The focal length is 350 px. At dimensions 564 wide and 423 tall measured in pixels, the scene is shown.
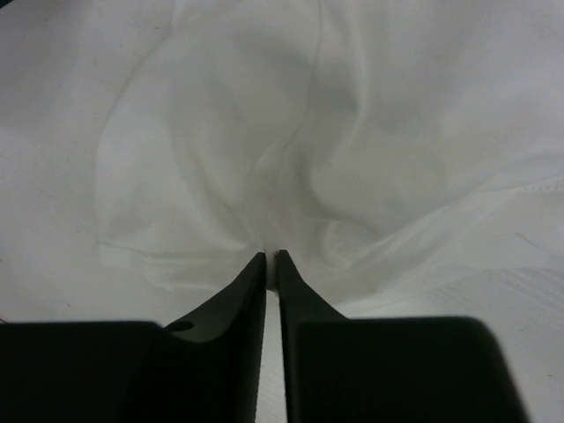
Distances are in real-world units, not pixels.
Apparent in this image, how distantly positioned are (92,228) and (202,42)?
131 millimetres

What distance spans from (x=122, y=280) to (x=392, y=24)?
0.201m

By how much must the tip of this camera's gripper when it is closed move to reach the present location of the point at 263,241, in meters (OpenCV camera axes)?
(-0.005, -0.006, 0.023)

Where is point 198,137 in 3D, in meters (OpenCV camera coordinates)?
(-0.041, -0.037, 0.166)

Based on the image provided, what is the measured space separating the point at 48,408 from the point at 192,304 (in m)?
0.184

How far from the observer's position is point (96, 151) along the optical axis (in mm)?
191

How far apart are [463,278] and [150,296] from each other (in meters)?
0.176

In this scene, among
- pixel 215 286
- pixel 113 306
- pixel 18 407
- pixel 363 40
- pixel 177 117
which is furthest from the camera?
pixel 113 306

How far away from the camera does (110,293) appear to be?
0.223m

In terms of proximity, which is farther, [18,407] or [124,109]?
[124,109]

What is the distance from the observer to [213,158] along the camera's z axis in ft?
0.546

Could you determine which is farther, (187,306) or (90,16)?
(187,306)

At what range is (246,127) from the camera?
0.521 feet

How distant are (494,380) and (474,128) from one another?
0.432ft

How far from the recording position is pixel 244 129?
6.28 inches

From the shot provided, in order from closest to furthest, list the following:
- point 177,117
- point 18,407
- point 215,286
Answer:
point 18,407 < point 177,117 < point 215,286

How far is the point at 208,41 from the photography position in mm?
149

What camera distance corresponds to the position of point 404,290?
167mm

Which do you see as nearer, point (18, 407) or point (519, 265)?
point (18, 407)

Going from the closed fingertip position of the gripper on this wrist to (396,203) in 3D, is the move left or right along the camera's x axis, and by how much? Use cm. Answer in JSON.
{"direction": "right", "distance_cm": 5.4}

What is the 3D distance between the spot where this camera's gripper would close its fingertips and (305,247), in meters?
0.026

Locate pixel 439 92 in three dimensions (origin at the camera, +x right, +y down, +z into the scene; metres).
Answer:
(0.062, -0.048, 0.137)

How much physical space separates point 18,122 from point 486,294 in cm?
26.7

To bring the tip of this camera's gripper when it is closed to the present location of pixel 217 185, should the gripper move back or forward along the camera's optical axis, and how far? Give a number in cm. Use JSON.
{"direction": "forward", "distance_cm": 2.0}

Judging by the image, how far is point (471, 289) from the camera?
6.28 inches

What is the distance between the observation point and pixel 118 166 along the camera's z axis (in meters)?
0.186

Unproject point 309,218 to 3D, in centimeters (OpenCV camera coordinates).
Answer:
(1.2, 0.2, 16.5)
